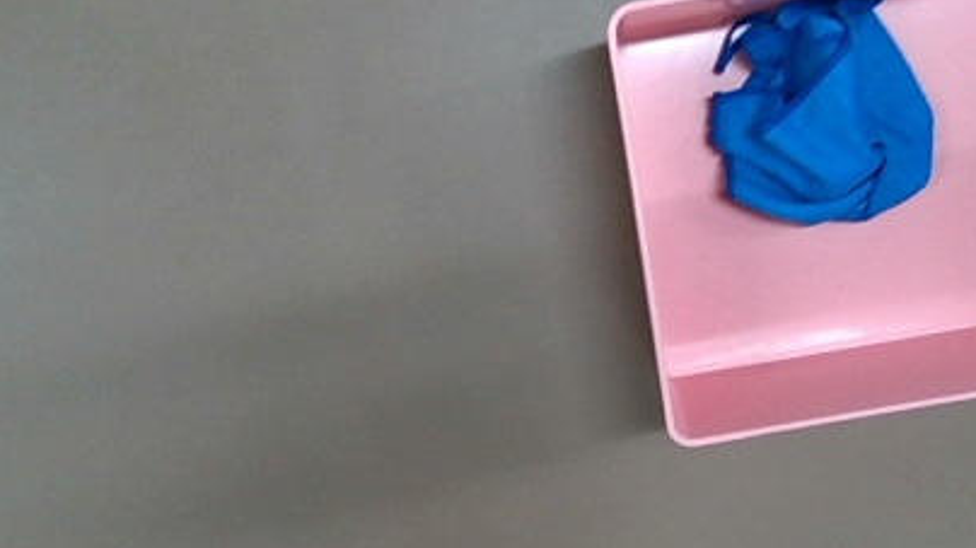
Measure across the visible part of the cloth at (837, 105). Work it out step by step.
True size ≈ 12.8 cm
Opposite edges: (713, 147), (917, 79)
Size in the image = √((917 - 713)² + (147 - 79)²) = 215 px
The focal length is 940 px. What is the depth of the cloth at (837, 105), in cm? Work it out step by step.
Depth = focal length · true size / size in the image = 940 · 12.8 / 215 = 56.0 cm
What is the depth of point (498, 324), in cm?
61.8
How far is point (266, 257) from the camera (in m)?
0.610
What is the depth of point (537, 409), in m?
0.632
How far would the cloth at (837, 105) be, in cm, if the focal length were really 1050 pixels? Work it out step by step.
Depth = focal length · true size / size in the image = 1050 · 12.8 / 215 = 62.5 cm
